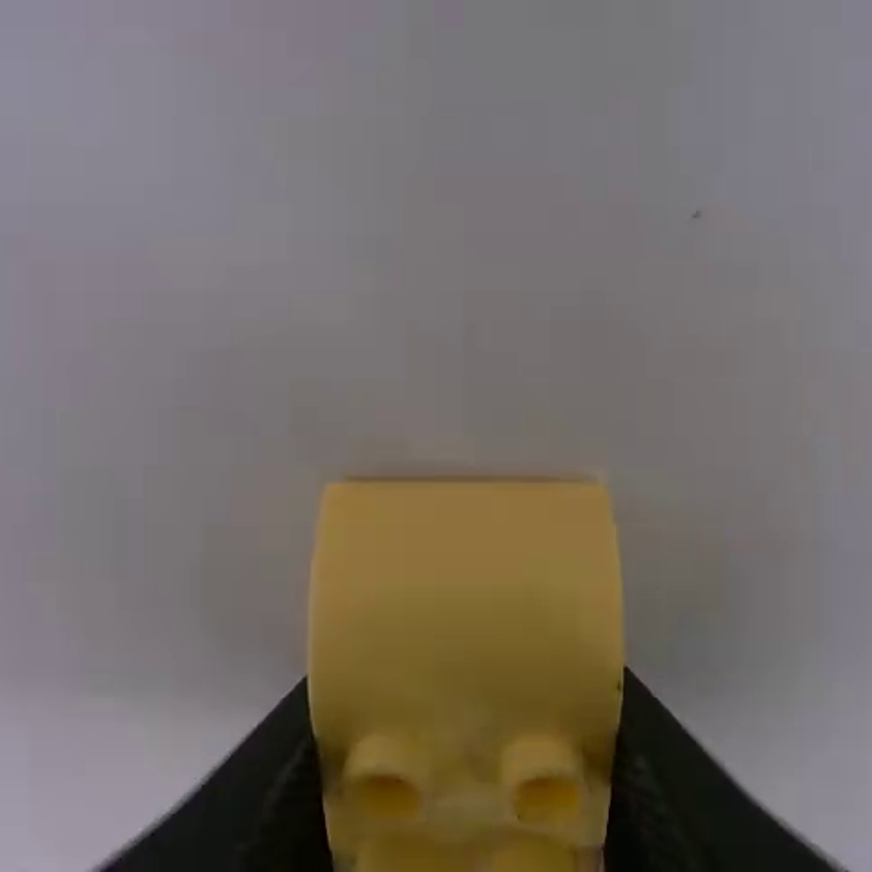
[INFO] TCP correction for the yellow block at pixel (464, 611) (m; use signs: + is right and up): (-0.001, 0.026)
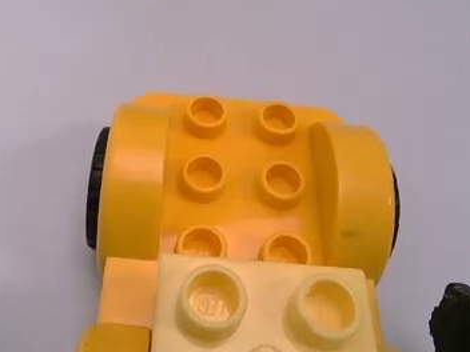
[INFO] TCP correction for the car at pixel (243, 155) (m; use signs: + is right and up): (0.014, 0.016)
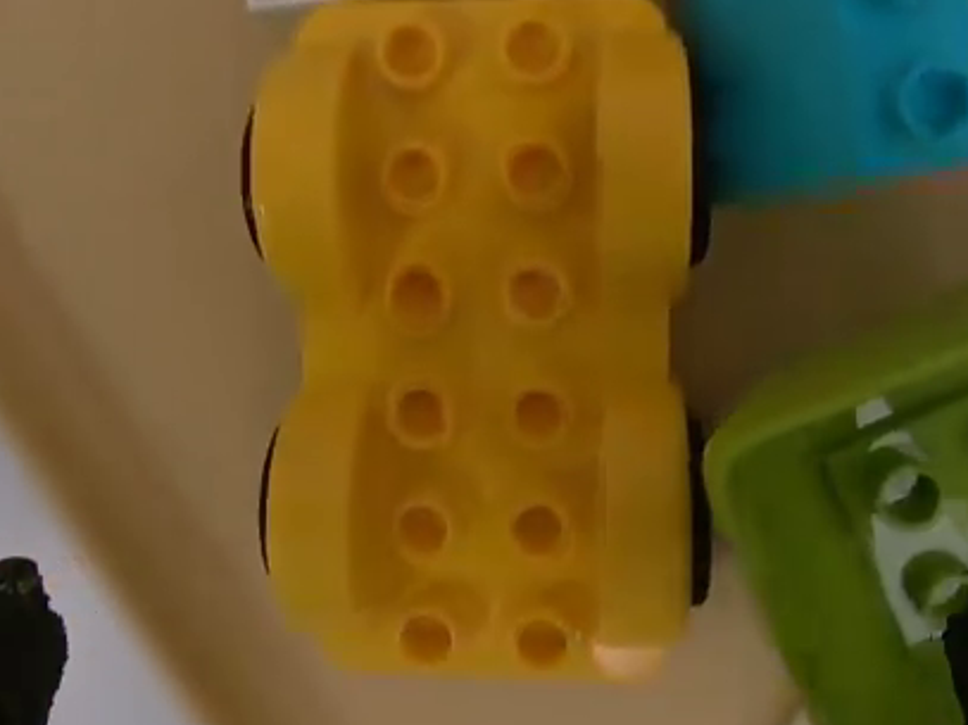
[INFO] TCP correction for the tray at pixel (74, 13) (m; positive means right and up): (-0.070, 0.045)
